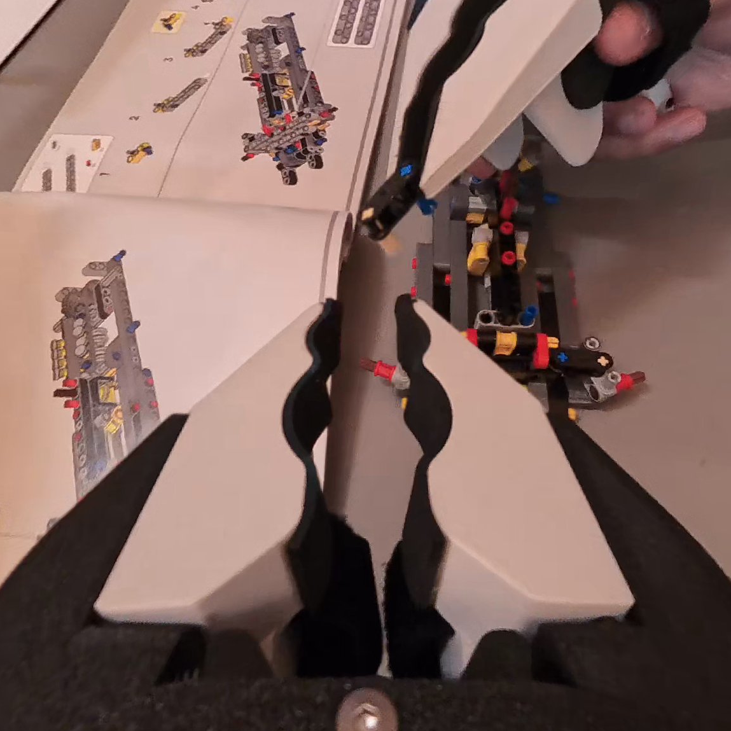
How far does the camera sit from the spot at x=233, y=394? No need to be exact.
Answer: It's 4 inches away.
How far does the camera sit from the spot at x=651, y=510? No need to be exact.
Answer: It's 3 inches away.
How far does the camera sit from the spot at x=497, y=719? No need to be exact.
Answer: It's 2 inches away.
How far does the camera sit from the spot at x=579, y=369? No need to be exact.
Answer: It's 8 inches away.
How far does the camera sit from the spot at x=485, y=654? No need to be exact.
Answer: It's 2 inches away.
